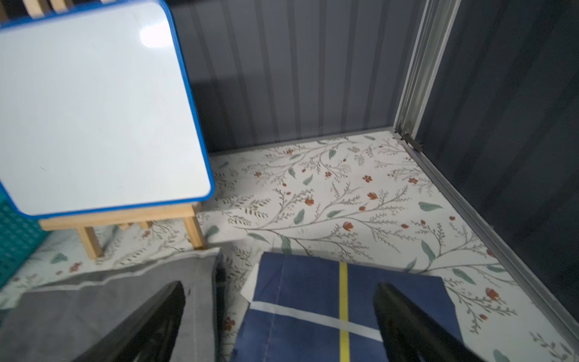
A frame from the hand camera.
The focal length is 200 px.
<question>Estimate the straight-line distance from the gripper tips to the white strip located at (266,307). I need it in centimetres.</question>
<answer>16.8 cm</answer>
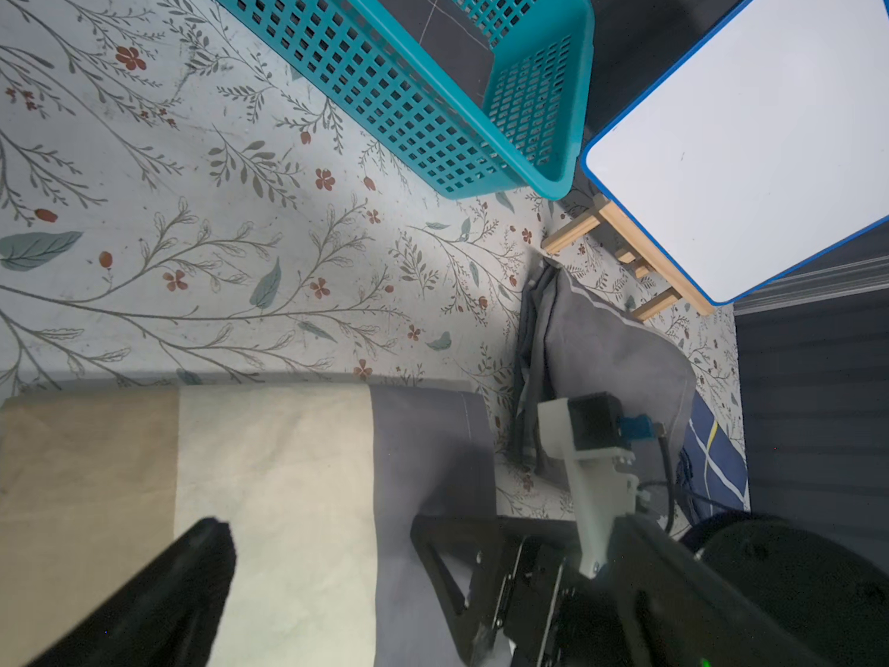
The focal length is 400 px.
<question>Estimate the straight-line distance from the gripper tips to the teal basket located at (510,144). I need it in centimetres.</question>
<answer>23.6 cm</answer>
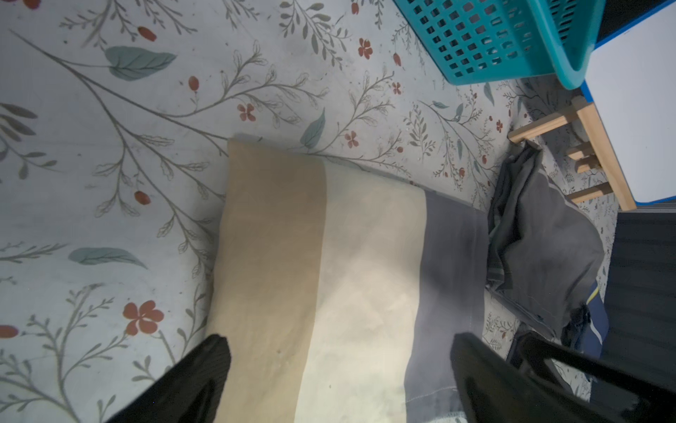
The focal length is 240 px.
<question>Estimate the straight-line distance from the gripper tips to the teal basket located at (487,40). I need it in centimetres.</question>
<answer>25.4 cm</answer>
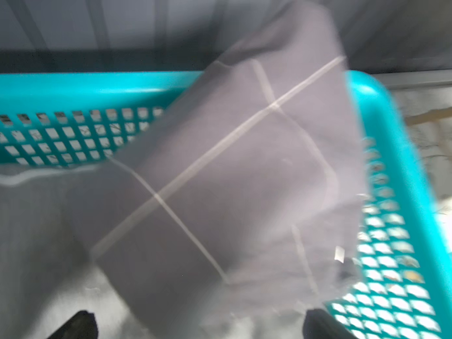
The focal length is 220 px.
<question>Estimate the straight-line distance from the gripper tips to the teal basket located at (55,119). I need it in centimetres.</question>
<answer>14.3 cm</answer>
